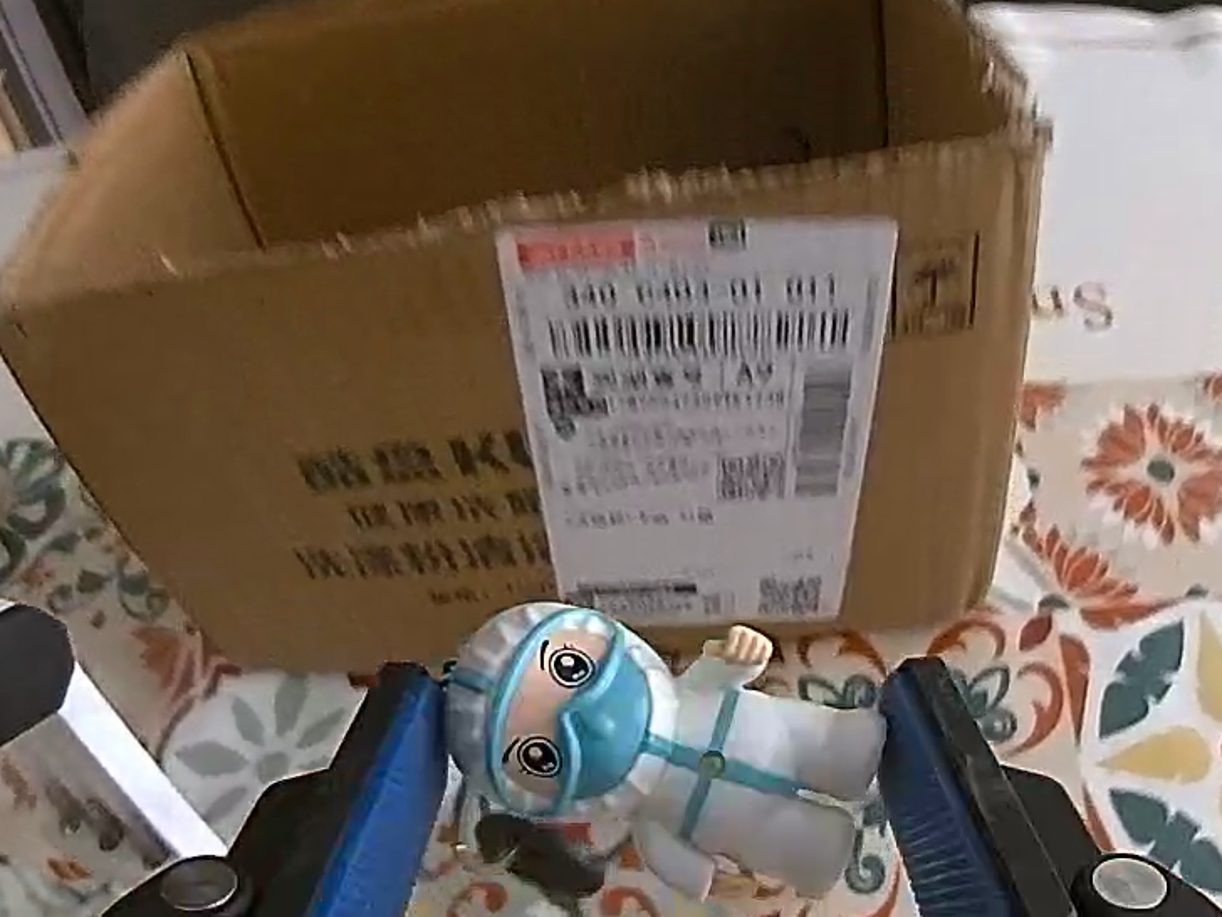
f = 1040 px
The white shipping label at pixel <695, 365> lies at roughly 21 cm from the camera.
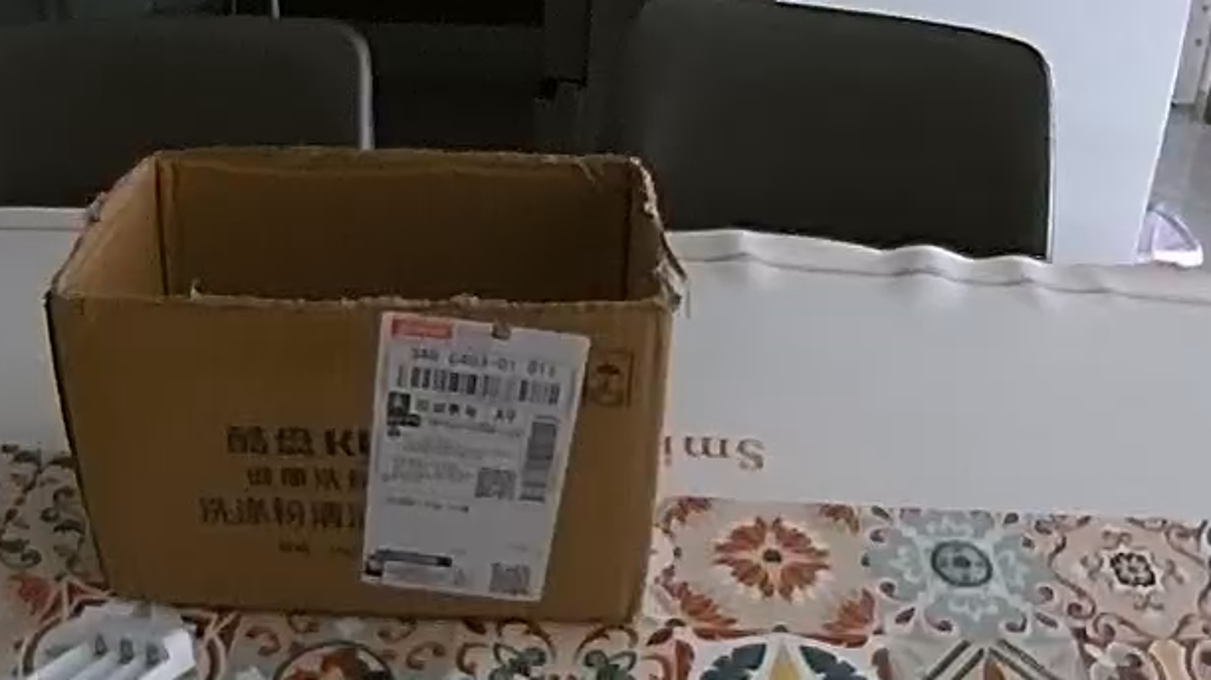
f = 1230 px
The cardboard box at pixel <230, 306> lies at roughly 43 cm from the camera.
